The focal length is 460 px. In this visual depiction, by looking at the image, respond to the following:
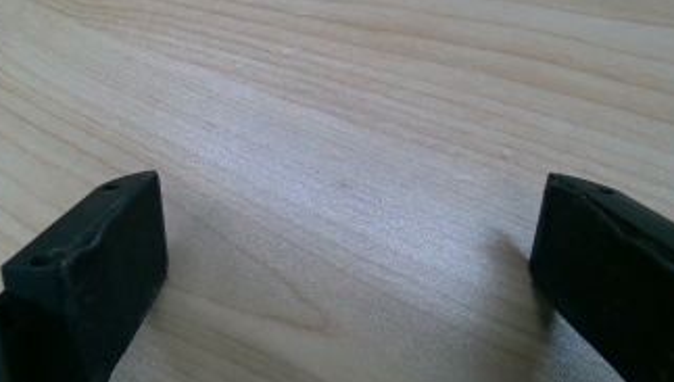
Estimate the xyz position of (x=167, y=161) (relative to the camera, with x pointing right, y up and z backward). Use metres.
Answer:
(-0.043, 0.007, -0.111)

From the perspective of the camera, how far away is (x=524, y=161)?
0.383 feet

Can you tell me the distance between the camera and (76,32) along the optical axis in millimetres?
128

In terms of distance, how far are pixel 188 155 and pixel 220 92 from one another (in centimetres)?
2.0

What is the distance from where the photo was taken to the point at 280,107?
120 mm

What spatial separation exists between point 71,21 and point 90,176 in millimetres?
55

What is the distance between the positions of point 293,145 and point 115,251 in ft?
0.184

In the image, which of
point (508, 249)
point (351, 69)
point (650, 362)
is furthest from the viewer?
point (351, 69)

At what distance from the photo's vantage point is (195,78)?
0.123 metres

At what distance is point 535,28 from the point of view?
0.448ft

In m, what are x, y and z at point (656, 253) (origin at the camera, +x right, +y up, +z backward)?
(0.045, -0.009, -0.067)

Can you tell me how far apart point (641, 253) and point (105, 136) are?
11.6 centimetres

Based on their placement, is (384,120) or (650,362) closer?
(650,362)

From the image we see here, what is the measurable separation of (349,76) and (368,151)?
2.4 centimetres

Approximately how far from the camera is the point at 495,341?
0.320 feet

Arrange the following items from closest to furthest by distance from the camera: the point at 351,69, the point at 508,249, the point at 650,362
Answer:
the point at 650,362 < the point at 508,249 < the point at 351,69

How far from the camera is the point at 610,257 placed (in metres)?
0.074

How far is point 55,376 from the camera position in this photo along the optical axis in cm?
6.0

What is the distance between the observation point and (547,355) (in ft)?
0.318

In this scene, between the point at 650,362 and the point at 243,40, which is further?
the point at 243,40

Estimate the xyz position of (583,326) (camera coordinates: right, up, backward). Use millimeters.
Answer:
(42, -23, -80)

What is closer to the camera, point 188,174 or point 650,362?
point 650,362

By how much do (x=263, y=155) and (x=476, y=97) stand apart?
0.196 ft
